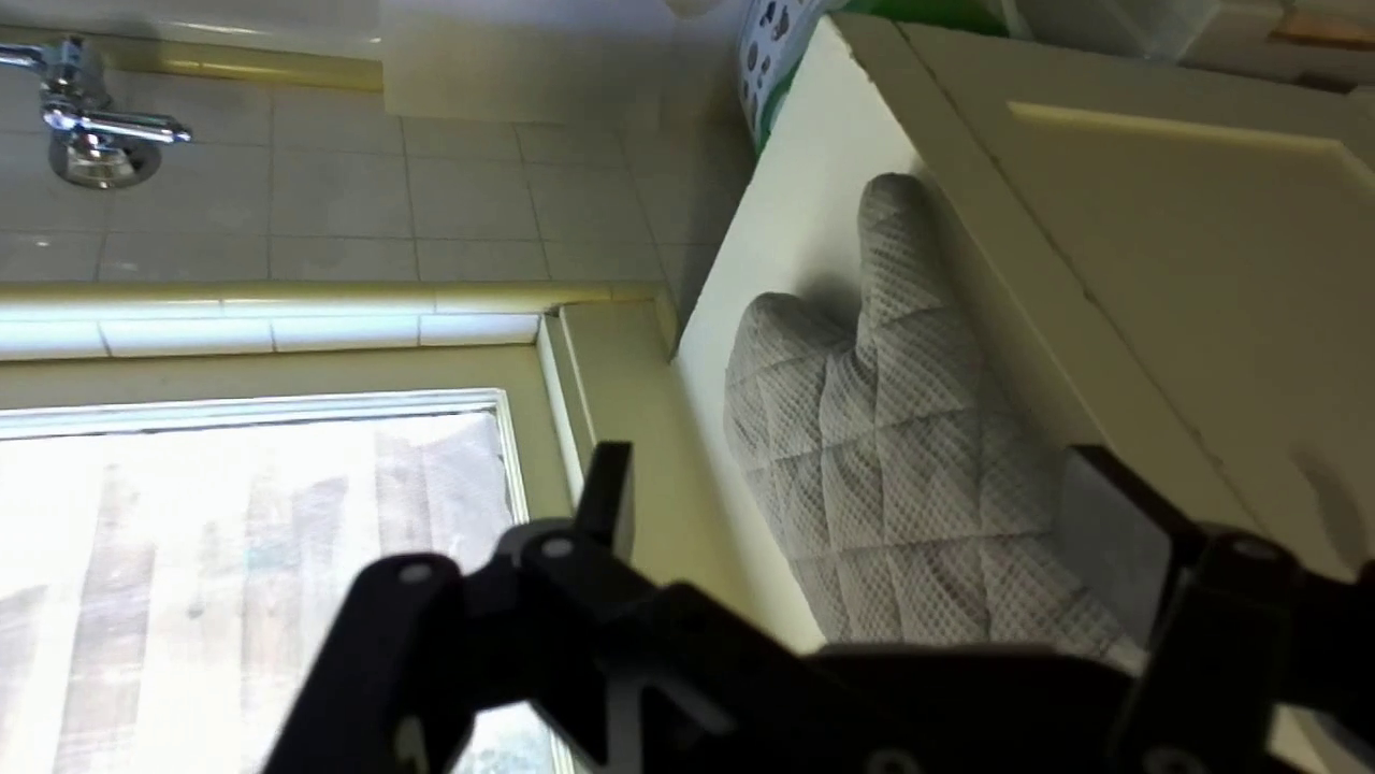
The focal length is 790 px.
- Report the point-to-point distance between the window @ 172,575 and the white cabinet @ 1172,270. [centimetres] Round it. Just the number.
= 64
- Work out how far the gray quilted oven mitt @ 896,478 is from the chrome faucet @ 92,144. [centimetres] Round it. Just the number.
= 63
